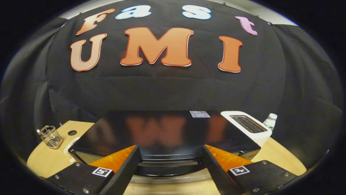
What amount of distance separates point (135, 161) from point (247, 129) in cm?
39.2

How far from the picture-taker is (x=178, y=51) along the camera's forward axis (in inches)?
22.93

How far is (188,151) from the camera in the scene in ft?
0.555

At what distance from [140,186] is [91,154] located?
20.7 centimetres

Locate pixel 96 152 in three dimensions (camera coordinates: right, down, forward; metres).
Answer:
(-0.125, 0.097, 0.143)

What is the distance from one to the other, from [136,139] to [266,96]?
3.114ft

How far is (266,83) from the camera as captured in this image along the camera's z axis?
68.2cm

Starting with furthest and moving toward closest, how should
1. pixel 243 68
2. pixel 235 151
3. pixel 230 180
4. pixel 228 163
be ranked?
pixel 243 68
pixel 235 151
pixel 228 163
pixel 230 180

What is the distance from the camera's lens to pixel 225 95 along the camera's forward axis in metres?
0.685

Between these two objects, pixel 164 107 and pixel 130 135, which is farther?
pixel 164 107

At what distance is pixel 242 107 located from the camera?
0.723 m

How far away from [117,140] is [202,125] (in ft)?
0.607

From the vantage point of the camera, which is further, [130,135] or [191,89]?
[191,89]

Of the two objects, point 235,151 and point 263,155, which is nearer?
point 235,151

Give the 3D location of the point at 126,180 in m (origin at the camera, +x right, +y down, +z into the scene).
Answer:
(-0.043, 0.086, 0.078)

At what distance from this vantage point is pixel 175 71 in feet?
2.010

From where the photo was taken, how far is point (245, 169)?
0.065m

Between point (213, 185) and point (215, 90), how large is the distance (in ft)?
1.849

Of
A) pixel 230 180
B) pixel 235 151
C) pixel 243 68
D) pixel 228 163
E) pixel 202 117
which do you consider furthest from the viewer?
pixel 243 68

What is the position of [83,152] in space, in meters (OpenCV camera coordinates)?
(-0.150, 0.099, 0.134)

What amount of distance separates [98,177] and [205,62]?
670 millimetres

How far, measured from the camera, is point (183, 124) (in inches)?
10.38

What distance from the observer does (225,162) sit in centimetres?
9.1
